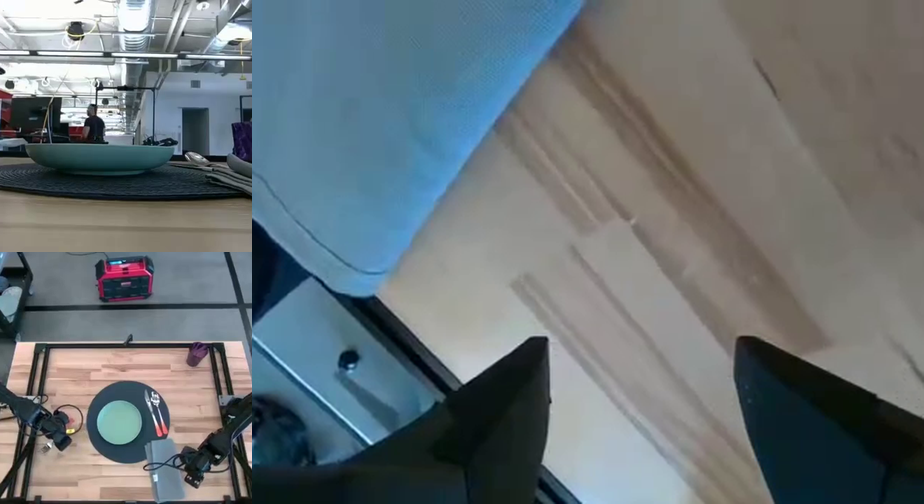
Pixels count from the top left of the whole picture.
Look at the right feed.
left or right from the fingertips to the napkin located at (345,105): left
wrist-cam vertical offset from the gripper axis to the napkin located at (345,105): 5.2 cm up
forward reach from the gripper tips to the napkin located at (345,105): 3.8 cm
